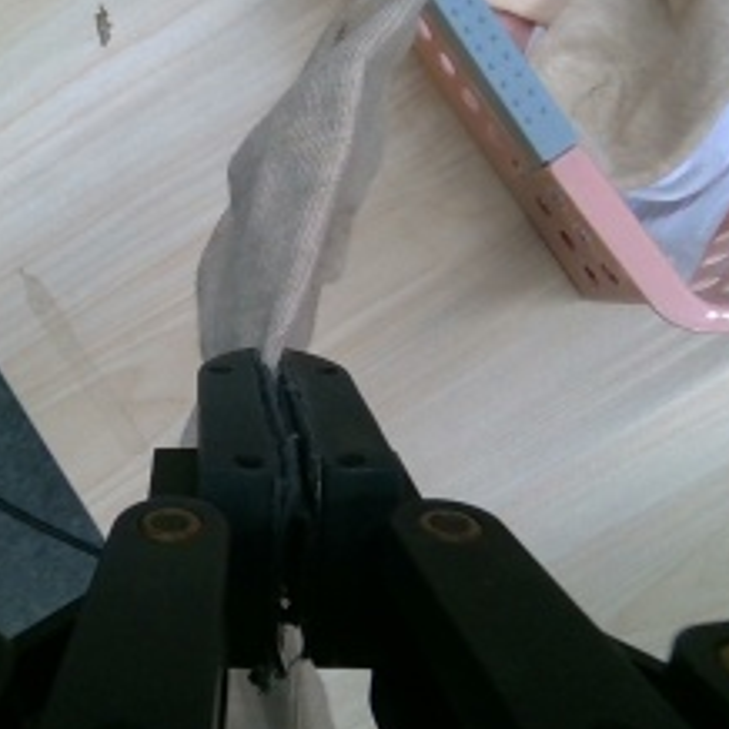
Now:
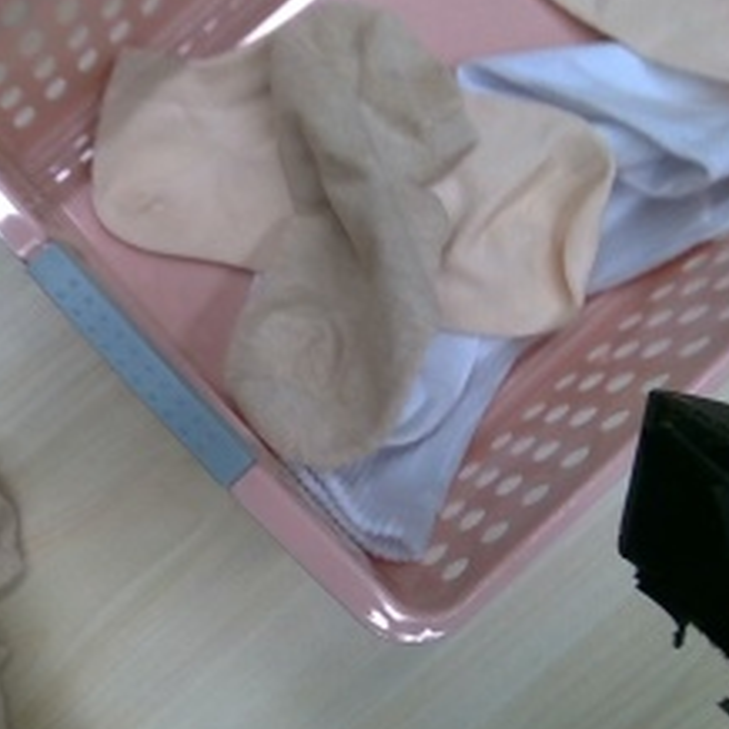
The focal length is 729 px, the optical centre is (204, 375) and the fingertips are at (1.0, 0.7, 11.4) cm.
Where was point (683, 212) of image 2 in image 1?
out of view
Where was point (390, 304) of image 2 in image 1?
[714, 31]
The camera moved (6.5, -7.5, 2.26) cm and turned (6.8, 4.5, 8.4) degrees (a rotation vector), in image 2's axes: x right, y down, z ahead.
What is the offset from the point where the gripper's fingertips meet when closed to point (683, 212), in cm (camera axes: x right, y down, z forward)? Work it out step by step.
In image 1: out of view, so can't triangulate
Depth by eye ≈ 24.8 cm
Right of the camera ≈ 16.5 cm
Down from the camera ≈ -5.6 cm
Offset = (right, down, depth) - fingertips = (16.5, -5.6, 24.8) - (1.0, 0.7, 11.4) = (15.5, -6.3, 13.4) cm
Between the fingers? no
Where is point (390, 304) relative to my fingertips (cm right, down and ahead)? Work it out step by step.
In image 1: (714, 31)
Lens distortion: small
Without the rotation = (714, 31) rotated by (-6.8, -4.5, -8.4) degrees = (567, 85)
Shift in y = 85 - 304 = -219 px
Pixels from centre = 85 - 375 = -290 px
Depth = (focal length * move down - pixels from centre * move ahead) / shift = (729 * (-7.5) - (-290) * 2.26) / (-219) = (-5467.5 - (-655.4)) / (-219) = -4812.1 / (-219) = 22.0 cm
Right of the camera = (x - centre x) * depth / focal length = (390 - 204) * 22.0 / 729 = 5.6 cm
Down from the camera = (y - centre y) * depth / focal length = (304 - 375) * 22.0 / 729 = -2.1 cm
Offset = (right, down, depth) - fingertips = (5.6, -2.1, 22.0) - (1.0, 0.7, 11.4) = (4.6, -2.8, 10.6) cm
Between the fingers? no
